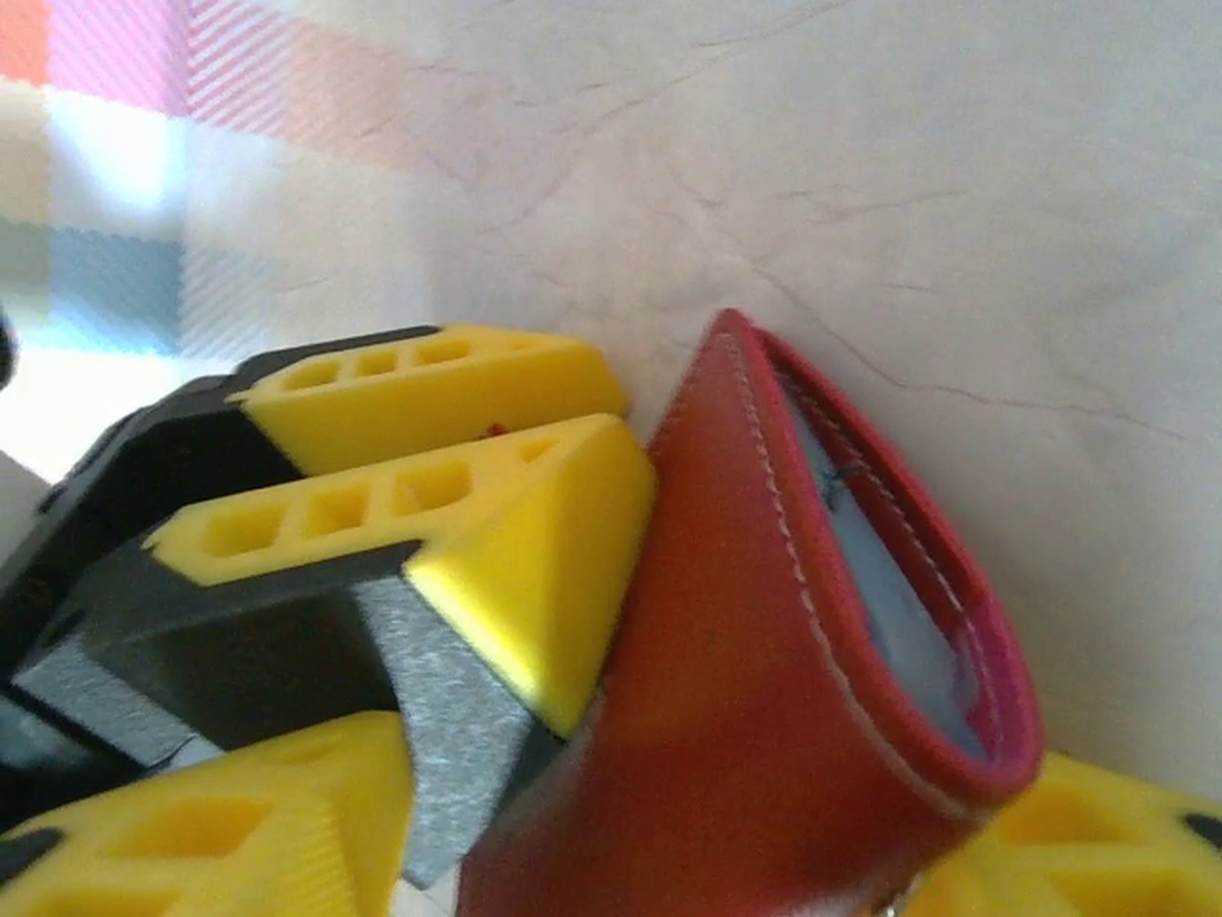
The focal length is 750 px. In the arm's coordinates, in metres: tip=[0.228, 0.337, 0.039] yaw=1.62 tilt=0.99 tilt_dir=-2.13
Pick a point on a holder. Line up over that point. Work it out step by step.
Holder: pixel (762, 633)
Spot straight below the gripper: (613, 743)
Gap right in the picture ≈ 0.028 m
Gap up in the picture ≈ 0.019 m
Picture right, in the arm's axes = (cos(yaw), sin(yaw)) = (cos(1.62), sin(1.62)) = (-0.049, 0.999)
Picture up, in the arm's axes = (-sin(yaw), cos(yaw)) = (-0.999, -0.049)
Move = gap right × picture right + gap up × picture up = 0.028 × (-0.049, 0.999) + 0.019 × (-0.999, -0.049) = (-0.020, 0.027) m
New position = tip + move = (0.228, 0.337) + (-0.020, 0.027) = (0.208, 0.364) m
Length of the move = √((-0.020)² + 0.027²) = 0.034 m
Lined up already (within 0.02 m)? 0.034 ≥ 0.02, so no
